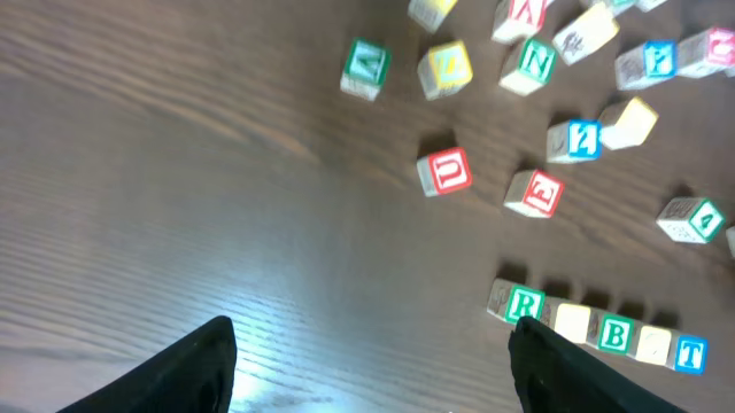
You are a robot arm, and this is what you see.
1. Gripper-to-wooden cube at pixel <445, 68> alignment offset, please. Roughly is fine.
right: 57 millimetres; up: 42 millimetres
2. How far must the end effector move forward until its tips are level with the wooden cube at pixel <445, 68>? Roughly is fine.
233 millimetres
